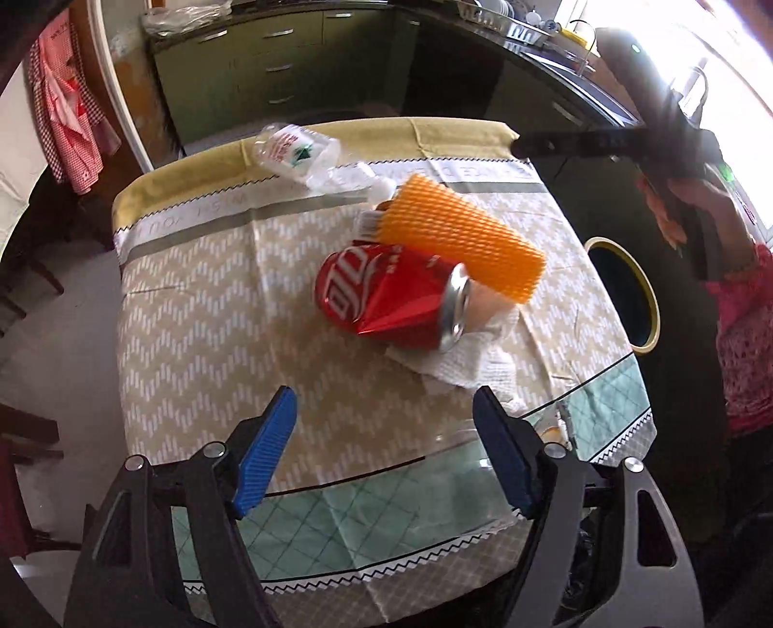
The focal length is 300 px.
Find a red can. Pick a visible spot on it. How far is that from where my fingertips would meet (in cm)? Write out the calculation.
Where the fingertips would meet: pixel (383, 394), depth ≈ 13.1 cm
Red can: pixel (387, 295), depth ≈ 21.2 cm
Ahead = object depth − fingertip depth = 21.2 − 13.1 = 8.1 cm
Right of the fingertips ≈ 0.3 cm
Down from the fingertips ≈ -5.0 cm
Distance = √(ahead² + right² + down²) = √(8.1² + 0.3² + (-5.0)²) = 9.5 cm
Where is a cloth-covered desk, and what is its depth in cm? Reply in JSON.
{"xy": [203, 309], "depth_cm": 24.9}
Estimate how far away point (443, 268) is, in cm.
19.2
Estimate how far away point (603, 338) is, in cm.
29.5
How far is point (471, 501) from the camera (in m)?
0.212
